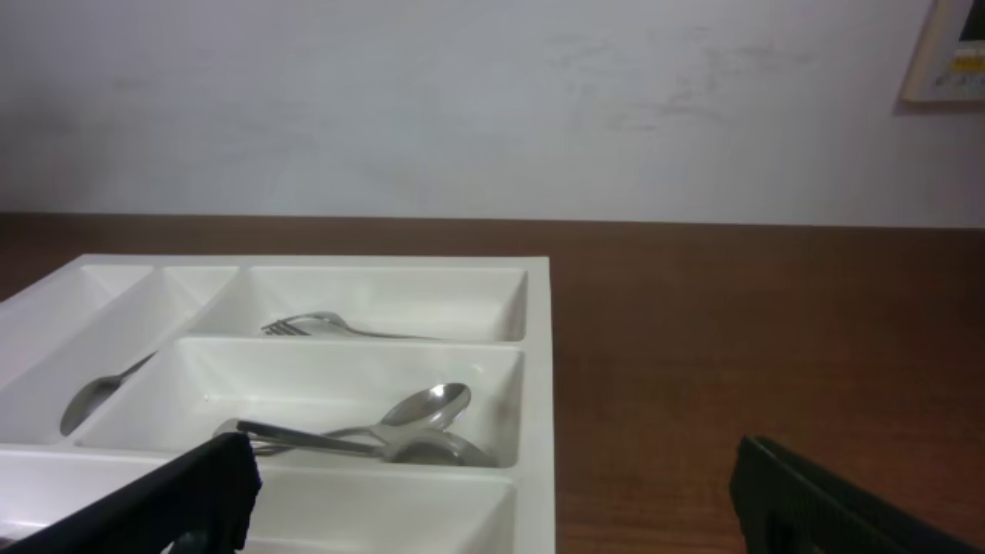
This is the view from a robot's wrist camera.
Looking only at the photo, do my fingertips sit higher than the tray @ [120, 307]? No.
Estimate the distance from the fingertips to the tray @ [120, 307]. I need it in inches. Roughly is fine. 17 in.
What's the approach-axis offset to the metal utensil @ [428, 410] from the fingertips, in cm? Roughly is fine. 18 cm.
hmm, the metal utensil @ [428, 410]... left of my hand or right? Left.
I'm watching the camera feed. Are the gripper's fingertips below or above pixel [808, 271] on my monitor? Below.
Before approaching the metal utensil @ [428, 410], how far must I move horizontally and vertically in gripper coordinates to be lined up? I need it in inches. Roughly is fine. Left: 2 in, down: 6 in.
